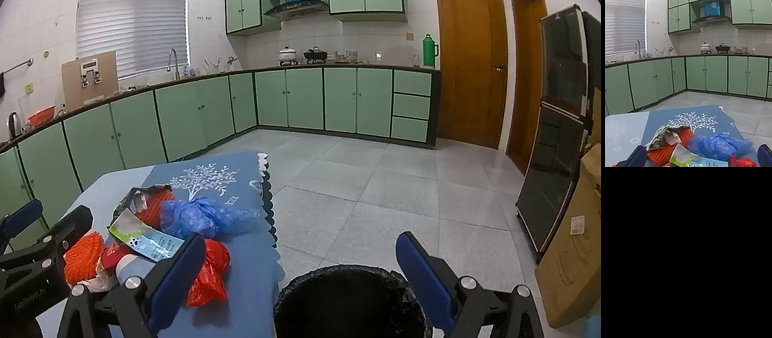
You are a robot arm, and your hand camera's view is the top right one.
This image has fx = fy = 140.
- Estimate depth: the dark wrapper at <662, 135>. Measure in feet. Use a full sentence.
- Seen from the camera, the dark wrapper at <662, 135> lies at a depth of 1.0 feet.
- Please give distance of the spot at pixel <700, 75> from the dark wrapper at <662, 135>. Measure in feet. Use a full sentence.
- Going straight from the spot at pixel <700, 75> to the dark wrapper at <662, 135> covers 8.1 feet.
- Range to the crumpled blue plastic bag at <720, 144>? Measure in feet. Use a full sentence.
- The crumpled blue plastic bag at <720, 144> appears at a camera distance of 0.9 feet.
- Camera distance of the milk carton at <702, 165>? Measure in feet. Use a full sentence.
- The camera depth at the milk carton at <702, 165> is 0.7 feet.
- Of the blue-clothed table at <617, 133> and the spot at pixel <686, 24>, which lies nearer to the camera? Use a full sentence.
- Between the blue-clothed table at <617, 133> and the spot at pixel <686, 24>, the lens is nearest to the blue-clothed table at <617, 133>.
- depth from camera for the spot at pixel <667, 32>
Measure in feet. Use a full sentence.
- The distance between the lens and the spot at pixel <667, 32> is 10.1 feet.
